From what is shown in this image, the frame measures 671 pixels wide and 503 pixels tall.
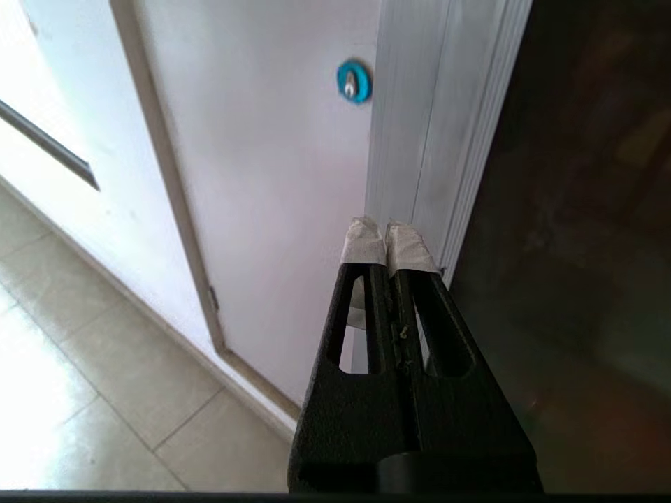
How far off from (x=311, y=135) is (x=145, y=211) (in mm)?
648

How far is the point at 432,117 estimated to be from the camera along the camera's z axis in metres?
0.260

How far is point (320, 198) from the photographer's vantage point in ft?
2.183

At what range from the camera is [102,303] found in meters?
1.715

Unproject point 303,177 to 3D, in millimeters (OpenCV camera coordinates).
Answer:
(-46, -108, 663)

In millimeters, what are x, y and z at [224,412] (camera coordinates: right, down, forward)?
(-363, 525, 1476)

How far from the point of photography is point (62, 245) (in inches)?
74.77

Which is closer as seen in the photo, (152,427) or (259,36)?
(259,36)

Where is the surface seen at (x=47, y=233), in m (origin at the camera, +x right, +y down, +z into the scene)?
(-1.221, -0.075, 1.935)

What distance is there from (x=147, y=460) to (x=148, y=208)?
0.785 m

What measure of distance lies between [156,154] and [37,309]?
3.826ft

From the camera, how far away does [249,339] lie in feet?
4.049

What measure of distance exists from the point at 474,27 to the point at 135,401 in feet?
5.133

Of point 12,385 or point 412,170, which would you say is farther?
point 12,385

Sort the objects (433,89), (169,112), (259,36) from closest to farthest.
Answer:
(433,89) < (259,36) < (169,112)

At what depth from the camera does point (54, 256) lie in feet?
6.113

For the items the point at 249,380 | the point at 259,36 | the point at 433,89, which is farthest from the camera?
the point at 249,380

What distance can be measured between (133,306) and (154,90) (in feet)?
3.672

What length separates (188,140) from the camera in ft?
2.728

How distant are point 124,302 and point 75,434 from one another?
1.645 feet

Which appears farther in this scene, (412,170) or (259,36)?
(259,36)

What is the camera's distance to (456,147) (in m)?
0.260

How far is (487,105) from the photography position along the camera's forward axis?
23.5 centimetres
